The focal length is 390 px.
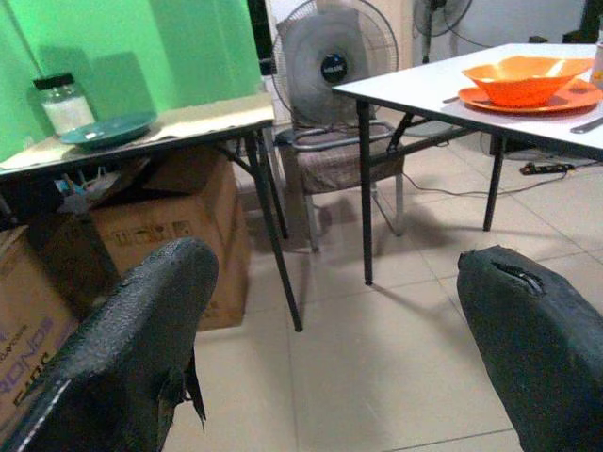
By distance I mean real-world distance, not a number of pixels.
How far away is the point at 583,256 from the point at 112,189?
143.1 centimetres

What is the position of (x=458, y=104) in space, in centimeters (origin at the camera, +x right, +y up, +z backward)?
(29.2, 23.0, -73.1)

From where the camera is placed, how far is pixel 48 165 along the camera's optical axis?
2.701ft

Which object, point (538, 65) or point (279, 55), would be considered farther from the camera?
point (279, 55)

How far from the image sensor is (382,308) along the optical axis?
1176 millimetres

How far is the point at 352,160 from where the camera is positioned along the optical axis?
1312 mm

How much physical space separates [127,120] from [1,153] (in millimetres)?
284

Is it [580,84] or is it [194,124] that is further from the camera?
[194,124]

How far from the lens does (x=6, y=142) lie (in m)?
0.896

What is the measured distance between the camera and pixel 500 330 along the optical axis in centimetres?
8.2

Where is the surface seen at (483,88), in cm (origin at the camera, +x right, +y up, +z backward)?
(30.7, 23.5, -65.9)

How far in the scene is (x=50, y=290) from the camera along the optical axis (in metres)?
0.982

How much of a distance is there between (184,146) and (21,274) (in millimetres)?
501

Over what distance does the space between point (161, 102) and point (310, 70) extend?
51.0 centimetres

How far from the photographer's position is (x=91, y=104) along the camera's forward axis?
1.066m

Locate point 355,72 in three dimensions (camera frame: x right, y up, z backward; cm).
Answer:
(17.2, 52.5, -131.3)

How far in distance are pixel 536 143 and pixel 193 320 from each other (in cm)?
61.4

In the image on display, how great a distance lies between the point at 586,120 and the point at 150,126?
890mm

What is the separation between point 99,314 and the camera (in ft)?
0.217

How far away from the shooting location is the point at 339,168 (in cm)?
131.9

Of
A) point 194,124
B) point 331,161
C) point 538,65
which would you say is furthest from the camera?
point 331,161

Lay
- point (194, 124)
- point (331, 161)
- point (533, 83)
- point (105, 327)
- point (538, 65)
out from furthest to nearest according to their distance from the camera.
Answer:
point (331, 161) → point (194, 124) → point (538, 65) → point (533, 83) → point (105, 327)

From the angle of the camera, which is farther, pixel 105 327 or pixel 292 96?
pixel 292 96
